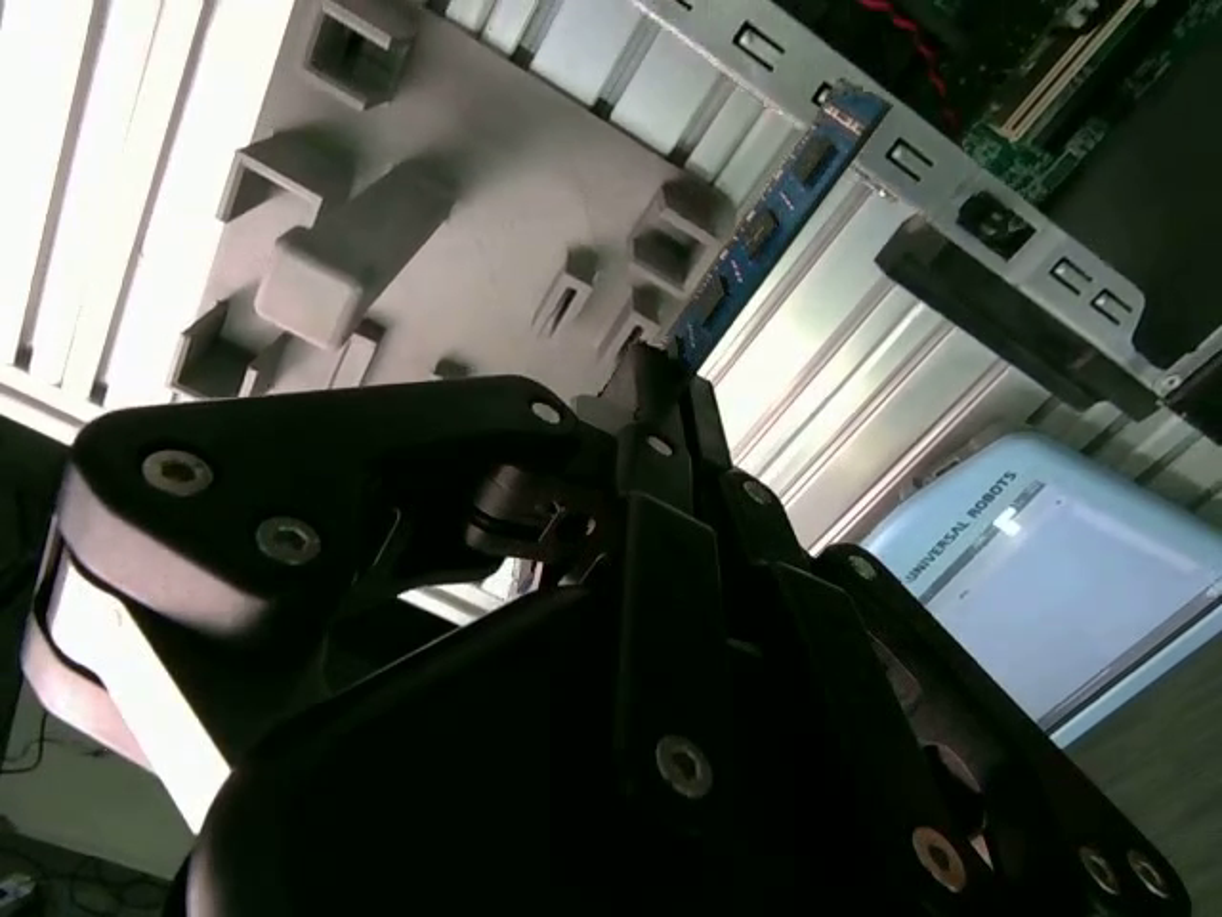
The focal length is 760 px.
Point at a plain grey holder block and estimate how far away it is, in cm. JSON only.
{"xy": [329, 272], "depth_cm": 22.2}
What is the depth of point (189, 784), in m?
0.07
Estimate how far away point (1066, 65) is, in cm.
28.7
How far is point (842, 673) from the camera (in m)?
0.09
